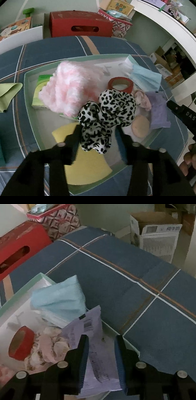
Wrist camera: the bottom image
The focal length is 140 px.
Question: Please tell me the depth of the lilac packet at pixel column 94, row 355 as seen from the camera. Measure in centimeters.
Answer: 12.6

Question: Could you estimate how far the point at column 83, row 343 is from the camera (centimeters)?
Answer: 10.4

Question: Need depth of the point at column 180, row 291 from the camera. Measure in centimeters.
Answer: 20.3

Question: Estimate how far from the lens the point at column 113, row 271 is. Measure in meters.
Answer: 0.251

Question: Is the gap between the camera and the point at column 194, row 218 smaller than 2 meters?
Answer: yes

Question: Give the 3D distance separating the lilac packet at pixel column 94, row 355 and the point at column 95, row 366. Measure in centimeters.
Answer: 1.1

